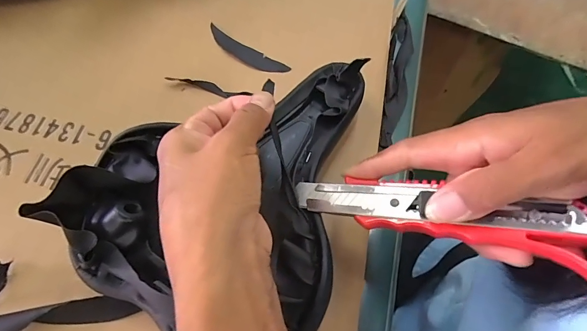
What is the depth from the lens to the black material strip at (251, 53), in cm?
34.4
